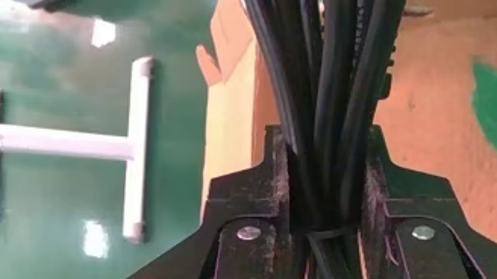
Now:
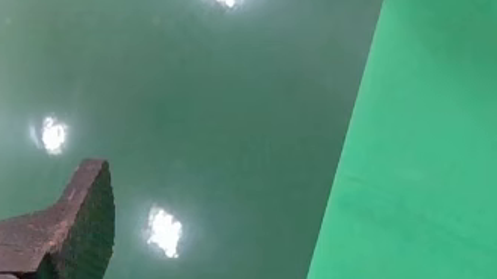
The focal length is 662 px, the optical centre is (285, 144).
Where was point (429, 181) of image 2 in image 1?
out of view
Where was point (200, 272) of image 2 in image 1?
out of view
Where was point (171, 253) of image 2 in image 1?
out of view
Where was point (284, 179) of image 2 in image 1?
out of view
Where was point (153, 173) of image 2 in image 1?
out of view
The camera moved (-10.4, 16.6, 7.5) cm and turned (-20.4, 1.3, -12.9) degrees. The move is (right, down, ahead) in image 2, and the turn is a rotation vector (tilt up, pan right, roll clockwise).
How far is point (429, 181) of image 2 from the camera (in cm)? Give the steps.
In image 1: out of view, so can't triangulate
Depth ≈ 37.1 cm
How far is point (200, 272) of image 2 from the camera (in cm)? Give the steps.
In image 1: out of view, so can't triangulate
Depth ≈ 152.9 cm
